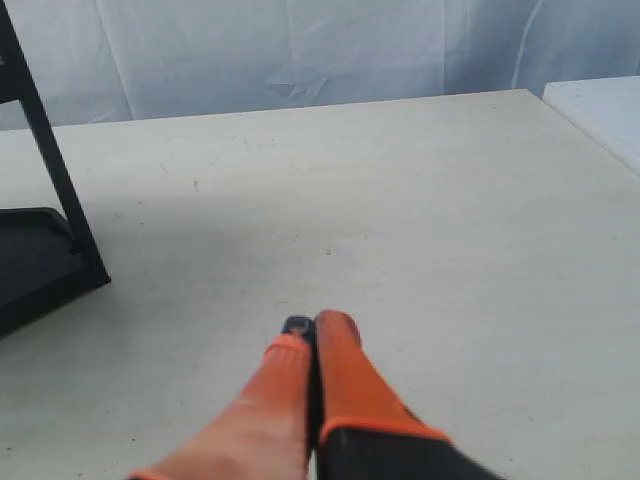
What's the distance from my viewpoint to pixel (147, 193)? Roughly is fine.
500 millimetres
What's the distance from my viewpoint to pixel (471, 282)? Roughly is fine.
372 millimetres
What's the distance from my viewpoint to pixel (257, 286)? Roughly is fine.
383 millimetres
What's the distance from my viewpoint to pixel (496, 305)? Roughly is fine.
353 millimetres
